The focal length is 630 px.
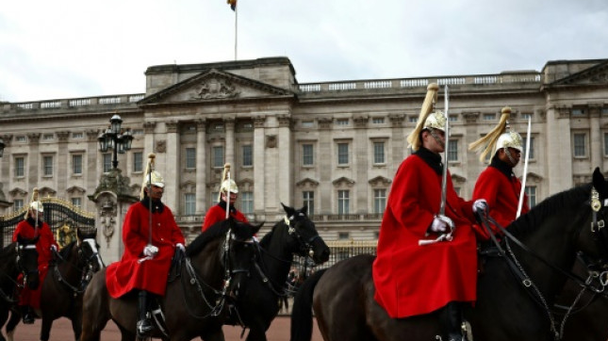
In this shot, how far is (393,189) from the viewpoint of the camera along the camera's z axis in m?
5.58

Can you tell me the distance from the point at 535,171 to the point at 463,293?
46.5 metres

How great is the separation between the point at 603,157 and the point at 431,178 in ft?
154

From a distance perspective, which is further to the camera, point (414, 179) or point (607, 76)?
point (607, 76)

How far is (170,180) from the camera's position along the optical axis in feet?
166

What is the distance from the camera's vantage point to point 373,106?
50.3 m

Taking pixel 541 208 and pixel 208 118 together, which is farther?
pixel 208 118

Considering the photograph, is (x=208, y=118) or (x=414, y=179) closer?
(x=414, y=179)

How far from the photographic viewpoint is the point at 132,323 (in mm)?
8065

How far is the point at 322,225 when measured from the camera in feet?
162

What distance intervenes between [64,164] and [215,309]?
51345 mm

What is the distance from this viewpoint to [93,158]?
53.9 metres

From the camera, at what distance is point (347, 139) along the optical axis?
166 ft

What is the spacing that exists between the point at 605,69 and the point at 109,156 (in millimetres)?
40486

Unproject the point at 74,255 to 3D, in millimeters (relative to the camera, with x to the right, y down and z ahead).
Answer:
(-4145, 1543, 11194)

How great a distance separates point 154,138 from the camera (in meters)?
51.6

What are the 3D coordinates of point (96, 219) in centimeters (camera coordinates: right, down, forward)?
(-706, 165, 2112)

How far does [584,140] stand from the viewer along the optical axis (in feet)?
157

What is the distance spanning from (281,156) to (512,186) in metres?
43.0

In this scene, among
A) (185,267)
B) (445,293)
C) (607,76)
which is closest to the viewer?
(445,293)

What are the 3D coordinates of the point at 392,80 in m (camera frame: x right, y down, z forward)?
(7.04, -7.17, 50.88)

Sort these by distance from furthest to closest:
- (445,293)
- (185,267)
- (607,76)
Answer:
(607,76), (185,267), (445,293)

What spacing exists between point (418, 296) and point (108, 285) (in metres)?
4.78
